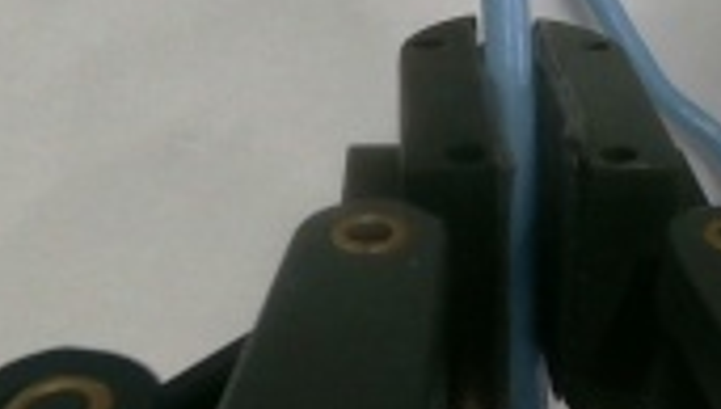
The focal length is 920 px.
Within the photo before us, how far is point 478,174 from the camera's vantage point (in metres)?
0.062

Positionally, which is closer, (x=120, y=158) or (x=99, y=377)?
(x=99, y=377)

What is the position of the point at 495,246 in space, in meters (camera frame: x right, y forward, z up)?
(0.010, 0.065, -0.003)

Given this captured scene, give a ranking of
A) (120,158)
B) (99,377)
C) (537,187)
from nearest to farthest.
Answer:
(99,377), (537,187), (120,158)

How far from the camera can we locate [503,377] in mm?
71

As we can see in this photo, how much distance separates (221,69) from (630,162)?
8.2 centimetres

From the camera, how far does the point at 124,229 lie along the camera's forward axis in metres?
0.125

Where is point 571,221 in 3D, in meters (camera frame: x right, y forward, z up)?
(0.015, 0.062, -0.001)

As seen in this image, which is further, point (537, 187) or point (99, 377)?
point (537, 187)

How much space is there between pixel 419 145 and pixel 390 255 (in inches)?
0.46

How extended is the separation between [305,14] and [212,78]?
17mm

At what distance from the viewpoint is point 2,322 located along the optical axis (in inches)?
4.72

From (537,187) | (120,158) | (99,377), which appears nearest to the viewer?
(99,377)

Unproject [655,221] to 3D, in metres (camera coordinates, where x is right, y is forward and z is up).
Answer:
(0.020, 0.061, -0.001)

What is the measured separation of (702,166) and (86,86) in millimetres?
94

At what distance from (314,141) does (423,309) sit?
0.083 m

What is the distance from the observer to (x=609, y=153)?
0.062 m

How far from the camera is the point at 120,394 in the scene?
0.051 metres

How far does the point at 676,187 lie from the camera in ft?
0.197

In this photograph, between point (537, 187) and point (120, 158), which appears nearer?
point (537, 187)

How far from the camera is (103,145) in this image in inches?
5.00

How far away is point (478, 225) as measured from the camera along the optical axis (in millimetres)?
64
